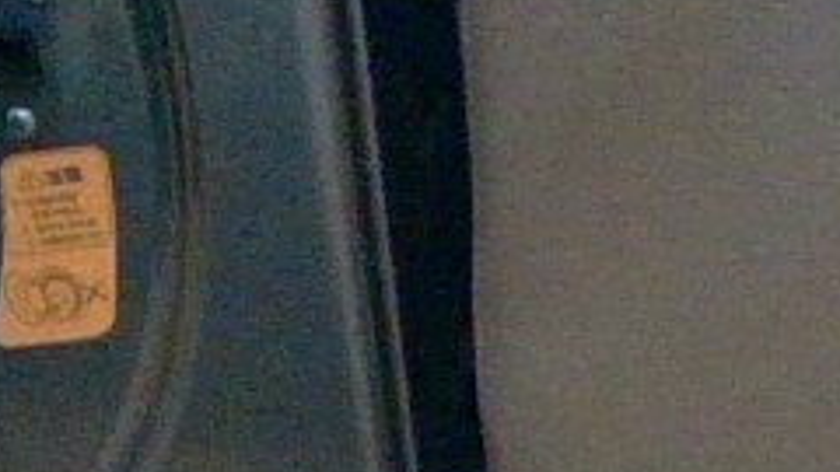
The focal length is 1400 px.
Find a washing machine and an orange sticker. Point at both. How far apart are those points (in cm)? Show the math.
Washing machine: at (229, 155), depth ≈ 38.6 cm
Orange sticker: at (54, 249), depth ≈ 40.5 cm
Gap across the image ≈ 6.2 cm
Depth gap = 40.5 - 38.6 = 1.9 cm
Total distance = √(gap across the image² + depth gap²) = √(6.2² + 1.9²) = 6.5 cm
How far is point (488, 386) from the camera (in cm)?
45.2
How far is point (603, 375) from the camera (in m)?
0.442
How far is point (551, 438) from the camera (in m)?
0.458
